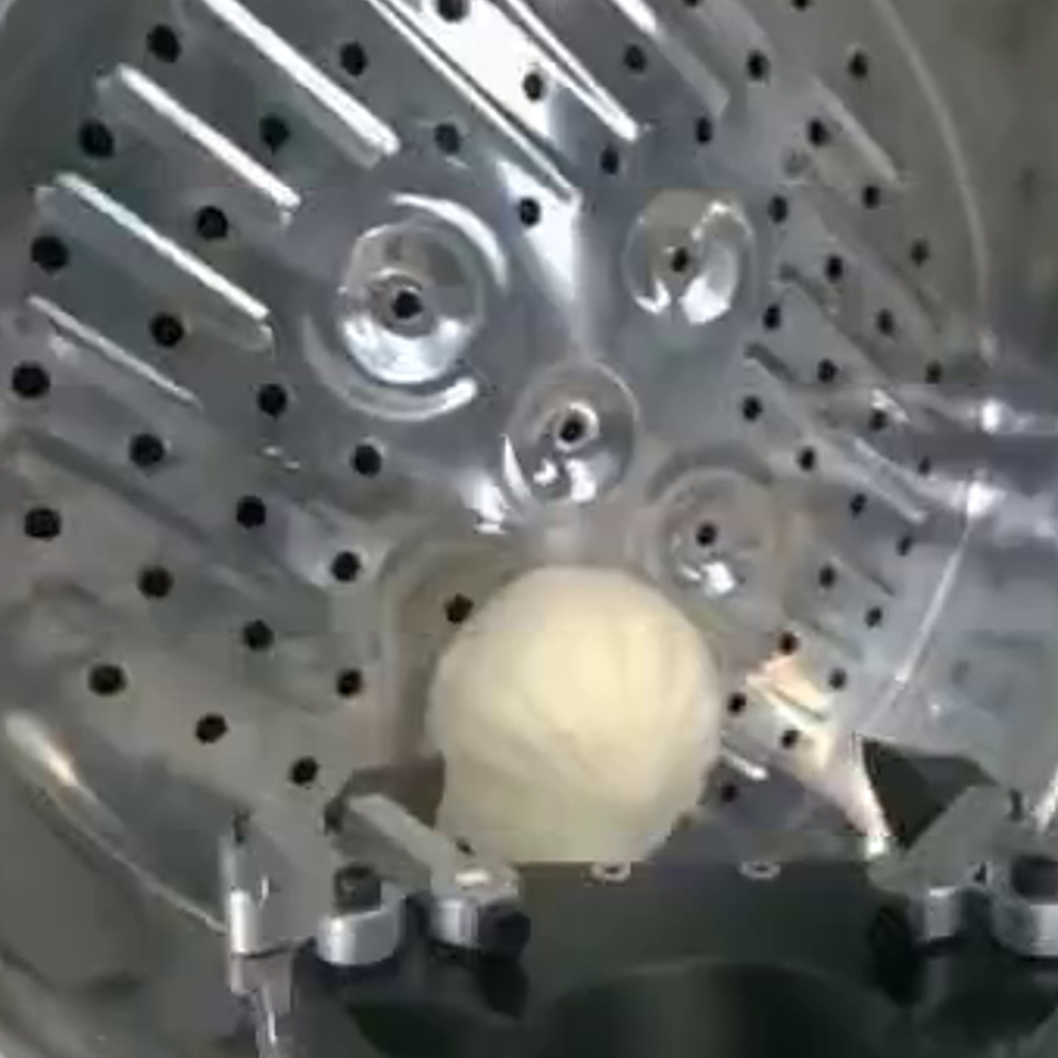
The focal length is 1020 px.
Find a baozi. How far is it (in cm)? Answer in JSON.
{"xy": [566, 710], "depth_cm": 22.3}
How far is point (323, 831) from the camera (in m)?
0.139
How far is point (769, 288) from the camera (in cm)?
27.0
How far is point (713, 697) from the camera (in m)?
0.245
